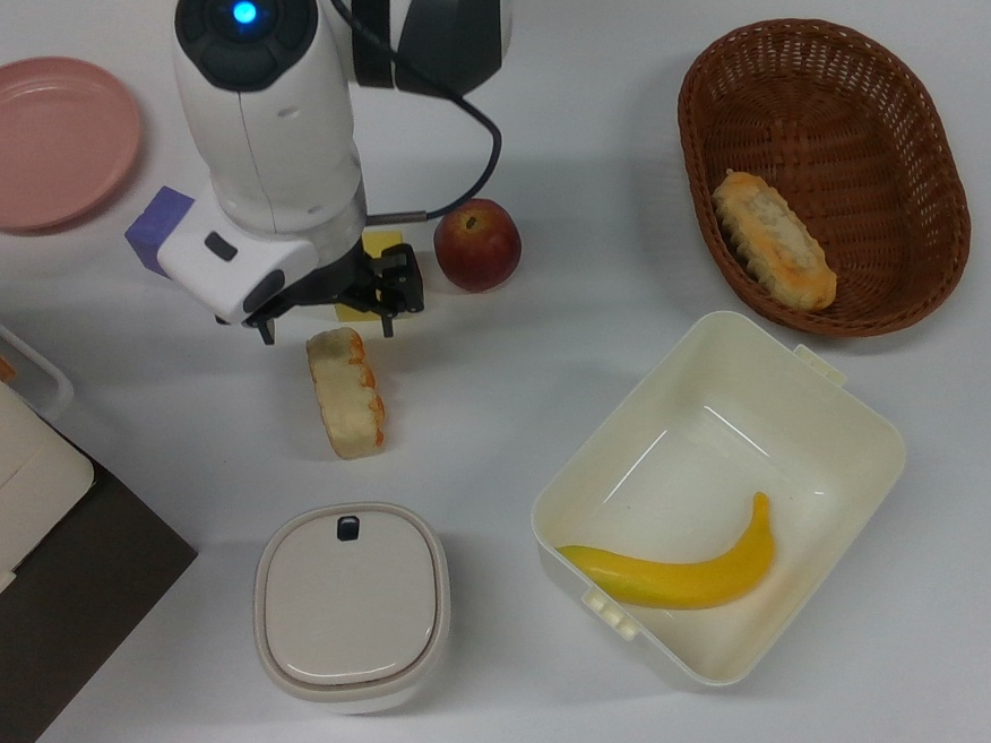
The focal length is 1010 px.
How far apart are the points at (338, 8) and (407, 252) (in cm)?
20.5
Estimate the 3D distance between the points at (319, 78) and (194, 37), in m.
0.061
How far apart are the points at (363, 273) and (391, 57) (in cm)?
18.2
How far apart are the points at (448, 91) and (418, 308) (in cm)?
20.3
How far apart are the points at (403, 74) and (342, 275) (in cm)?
14.9
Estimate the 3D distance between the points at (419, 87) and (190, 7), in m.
0.148
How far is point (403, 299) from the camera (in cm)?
74.4
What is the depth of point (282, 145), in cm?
51.4
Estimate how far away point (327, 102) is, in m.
0.514
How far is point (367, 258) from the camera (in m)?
0.717
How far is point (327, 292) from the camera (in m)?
0.675
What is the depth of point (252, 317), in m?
0.747
